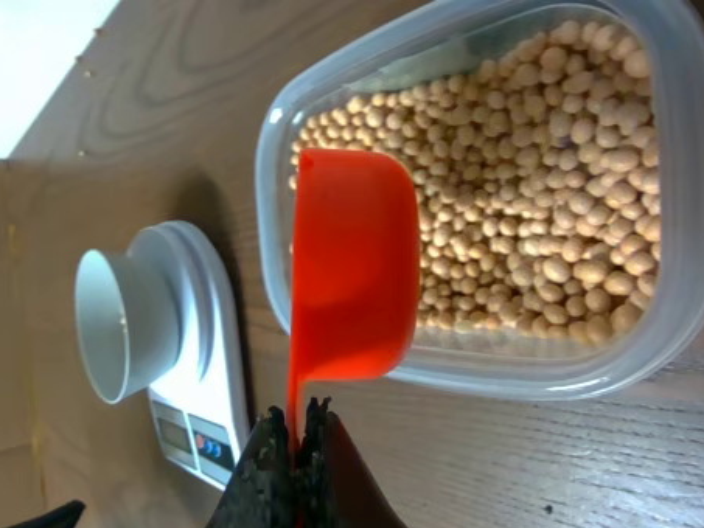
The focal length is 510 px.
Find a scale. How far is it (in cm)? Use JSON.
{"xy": [198, 385], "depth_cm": 39.9}
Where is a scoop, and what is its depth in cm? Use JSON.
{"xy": [356, 241], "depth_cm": 10.2}
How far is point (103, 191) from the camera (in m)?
0.601
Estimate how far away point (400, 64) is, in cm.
17.4
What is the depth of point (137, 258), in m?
0.427
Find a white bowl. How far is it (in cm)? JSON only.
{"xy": [125, 302], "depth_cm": 34.7}
